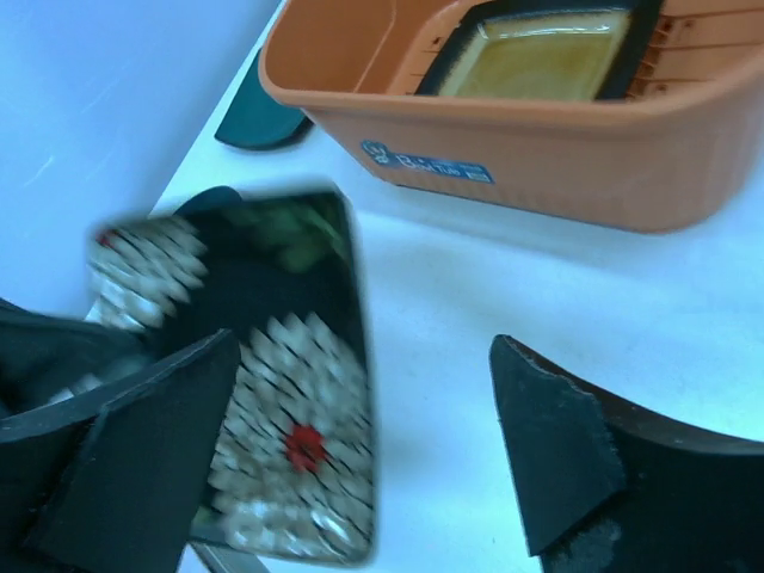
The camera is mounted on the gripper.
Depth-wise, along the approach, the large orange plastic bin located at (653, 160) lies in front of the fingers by 13.1 centimetres.
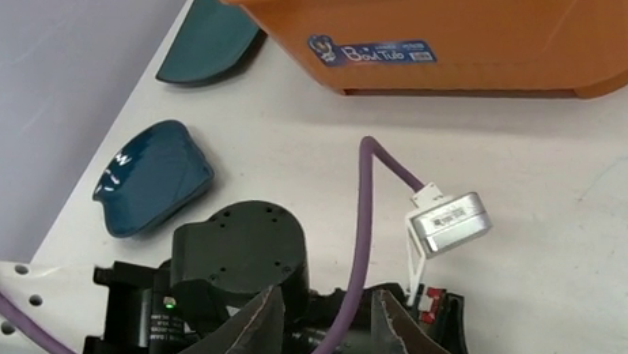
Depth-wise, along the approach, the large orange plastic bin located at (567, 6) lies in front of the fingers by 23.3 centimetres.
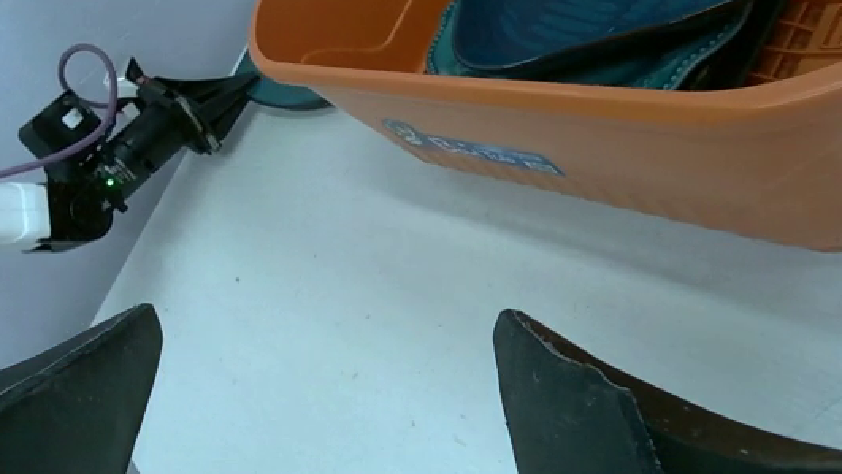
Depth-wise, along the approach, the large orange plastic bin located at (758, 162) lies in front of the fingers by 7.3 centimetres.
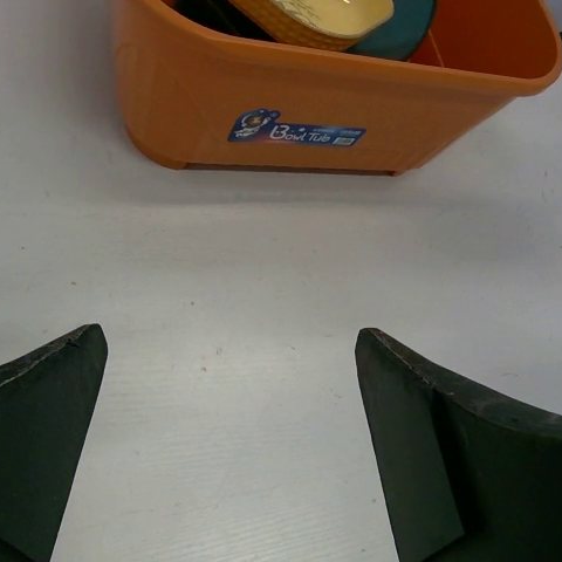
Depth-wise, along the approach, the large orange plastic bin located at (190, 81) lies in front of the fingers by 21.3 centimetres.
